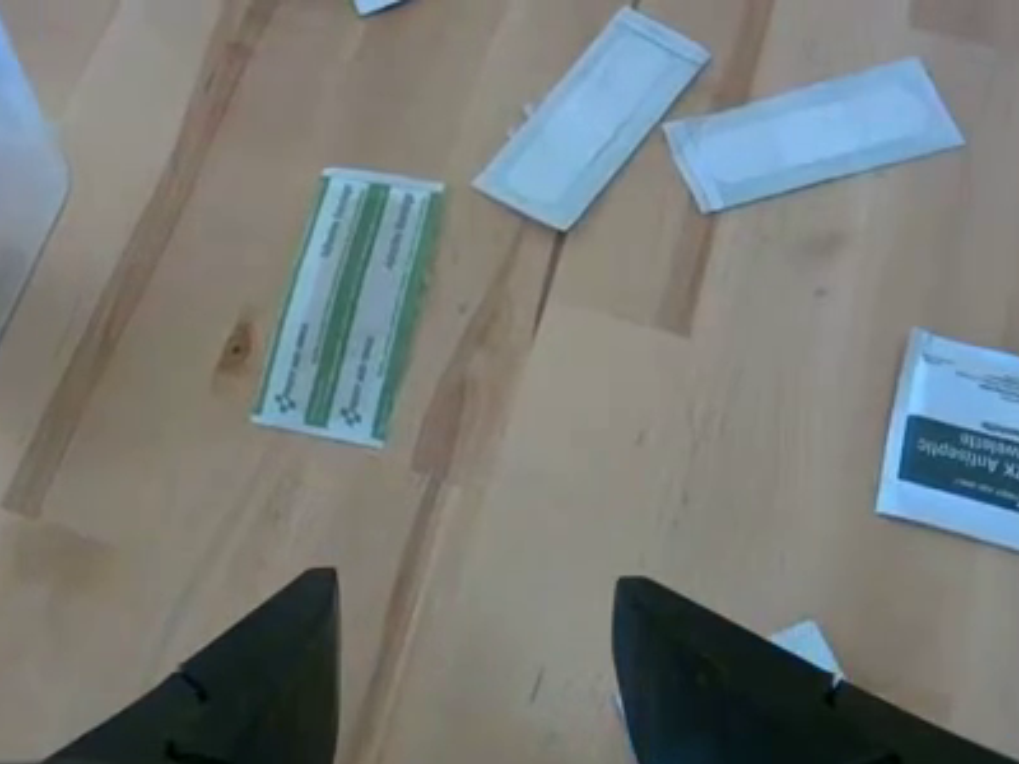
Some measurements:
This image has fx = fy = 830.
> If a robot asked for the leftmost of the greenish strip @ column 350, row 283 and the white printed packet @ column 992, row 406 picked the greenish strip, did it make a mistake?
No.
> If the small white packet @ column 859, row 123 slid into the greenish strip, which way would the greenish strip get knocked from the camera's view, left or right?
Left.
